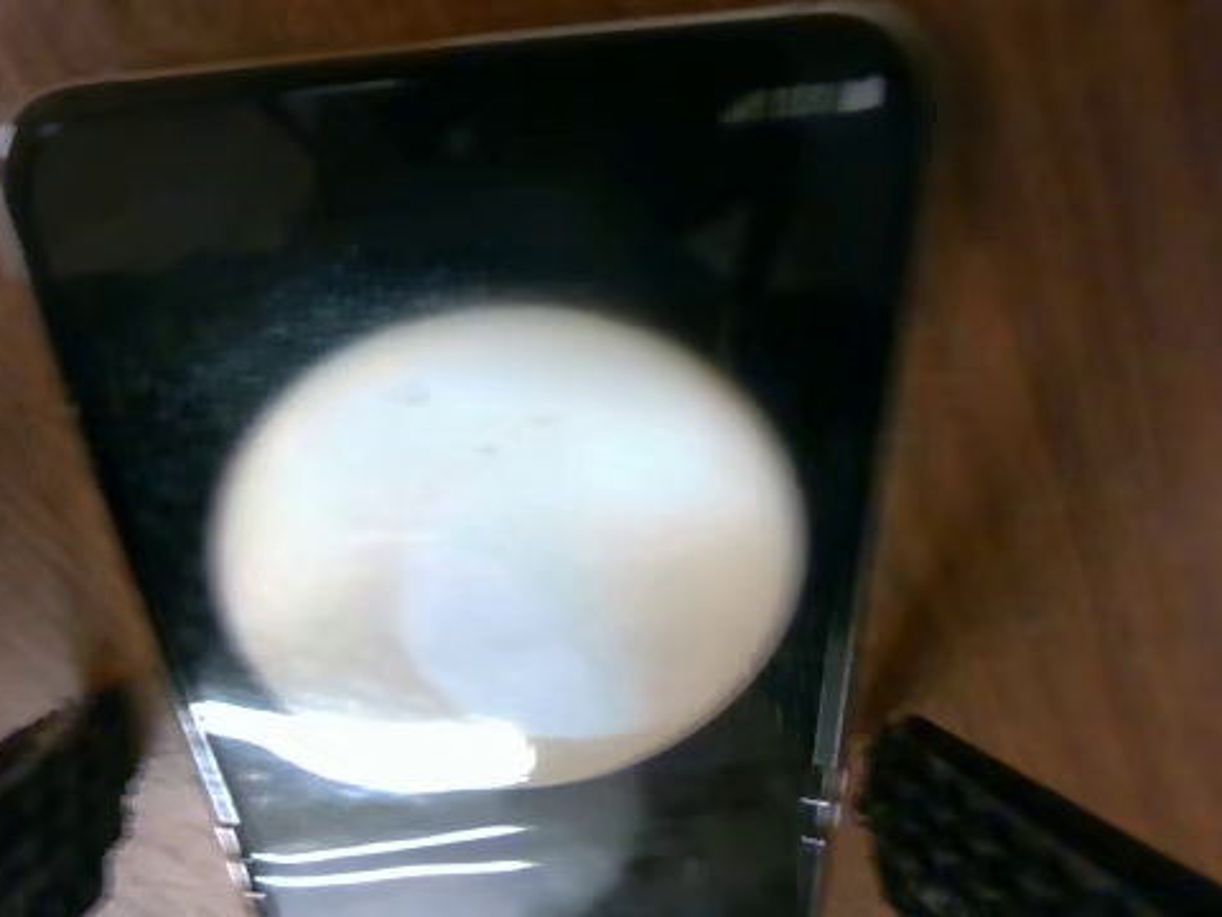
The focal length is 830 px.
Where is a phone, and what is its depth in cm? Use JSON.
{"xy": [660, 166], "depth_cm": 7.3}
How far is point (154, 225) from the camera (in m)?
0.073
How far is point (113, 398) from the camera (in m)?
0.080
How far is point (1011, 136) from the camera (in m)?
0.075
